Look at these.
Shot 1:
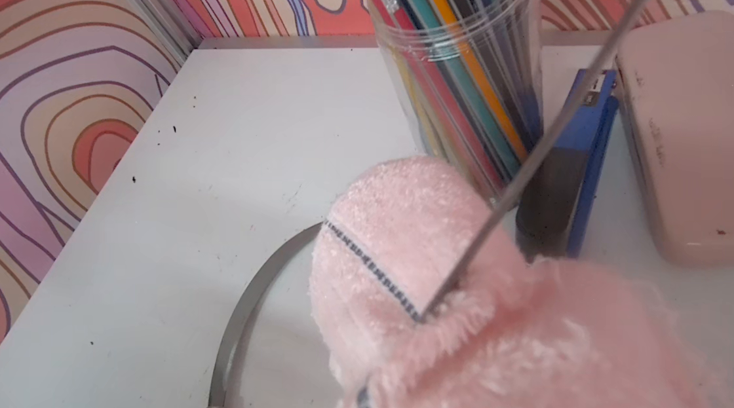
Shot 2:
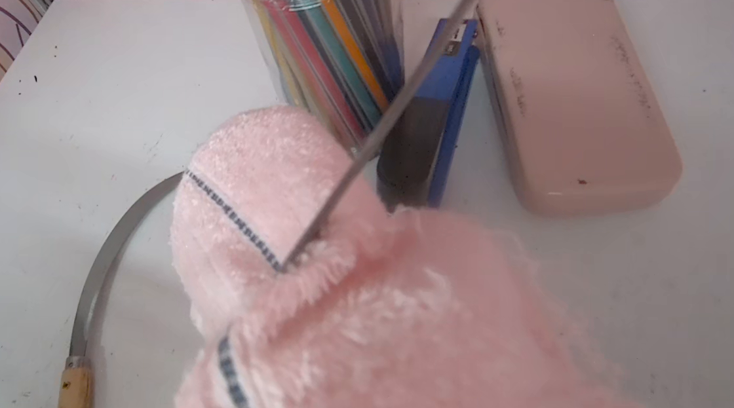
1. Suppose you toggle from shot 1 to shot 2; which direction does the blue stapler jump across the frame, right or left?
left
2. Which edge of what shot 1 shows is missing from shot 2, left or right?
left
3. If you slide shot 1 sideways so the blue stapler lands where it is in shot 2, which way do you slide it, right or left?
left
